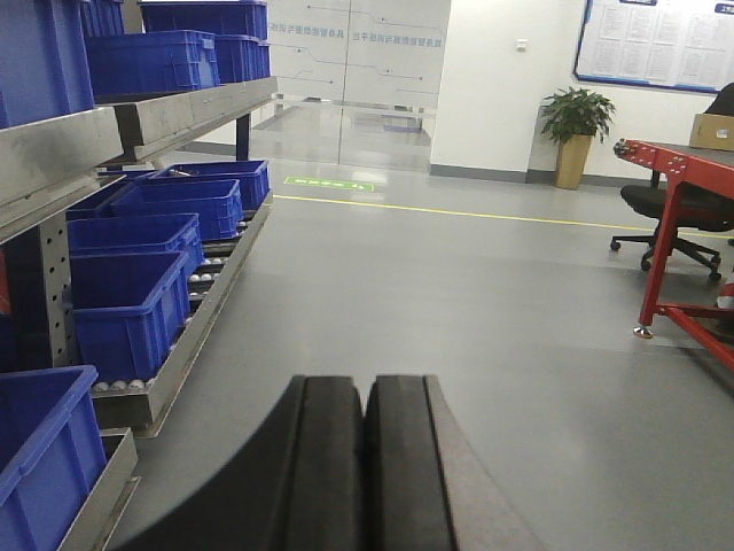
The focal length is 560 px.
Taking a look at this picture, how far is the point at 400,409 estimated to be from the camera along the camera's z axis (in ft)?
0.334

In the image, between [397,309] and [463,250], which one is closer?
[397,309]

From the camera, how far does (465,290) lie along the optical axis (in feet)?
8.873

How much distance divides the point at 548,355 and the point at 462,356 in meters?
0.345

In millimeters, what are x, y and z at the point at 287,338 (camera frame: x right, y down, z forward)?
(-267, 332, 2125)

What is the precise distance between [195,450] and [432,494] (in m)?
1.569

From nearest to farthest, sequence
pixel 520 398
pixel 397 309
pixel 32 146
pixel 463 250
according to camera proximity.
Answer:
1. pixel 32 146
2. pixel 520 398
3. pixel 397 309
4. pixel 463 250

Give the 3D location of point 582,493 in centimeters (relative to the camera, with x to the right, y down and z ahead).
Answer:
(58.5, 63.5, 148.0)

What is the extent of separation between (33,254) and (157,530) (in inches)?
37.67

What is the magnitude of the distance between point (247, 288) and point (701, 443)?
179.1 cm

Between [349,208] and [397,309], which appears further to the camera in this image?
[349,208]

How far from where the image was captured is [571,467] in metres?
1.570

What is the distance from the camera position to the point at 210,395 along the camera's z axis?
1.737m

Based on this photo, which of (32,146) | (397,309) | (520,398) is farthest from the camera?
(397,309)

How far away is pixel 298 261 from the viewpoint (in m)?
2.904

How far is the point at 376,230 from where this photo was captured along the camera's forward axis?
11.665ft

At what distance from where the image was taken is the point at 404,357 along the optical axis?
6.742 feet

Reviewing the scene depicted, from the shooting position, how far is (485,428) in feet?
5.590

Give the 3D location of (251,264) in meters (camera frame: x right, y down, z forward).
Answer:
(-0.533, 0.071, 2.818)

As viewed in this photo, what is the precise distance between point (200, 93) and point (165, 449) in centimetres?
92.5

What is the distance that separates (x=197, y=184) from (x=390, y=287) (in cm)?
100.9

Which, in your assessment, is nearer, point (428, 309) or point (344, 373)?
point (344, 373)

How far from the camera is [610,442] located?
66.49 inches
